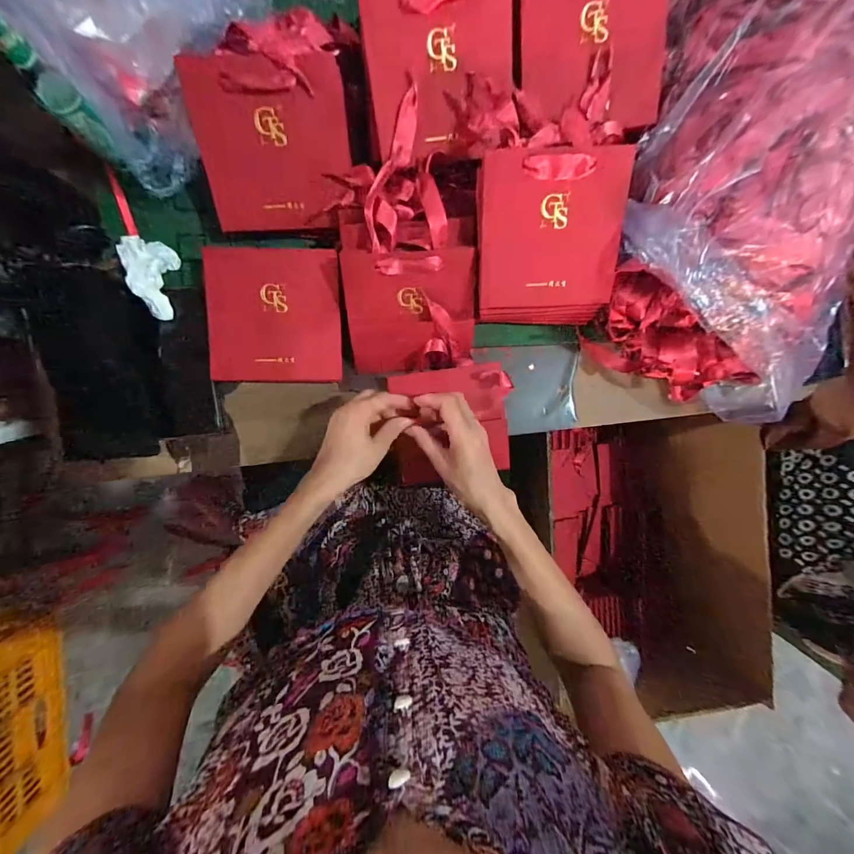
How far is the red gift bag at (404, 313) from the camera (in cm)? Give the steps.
Edge pixels: (344, 304), (474, 304)
True size: about 14.7 cm
Size in pixels = 474 - 344 = 130 px
Focal length: about 380 px
Distance from the camera = focal length * true size / size in pixels = 380 * 14.7 / 130 = 43.0 cm
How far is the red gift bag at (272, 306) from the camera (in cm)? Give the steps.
Edge pixels: (206, 314), (340, 314)
True size: about 14.9 cm
Size in pixels = 340 - 206 = 134 px
Distance from the camera = focal length * true size / size in pixels = 380 * 14.9 / 134 = 42.3 cm
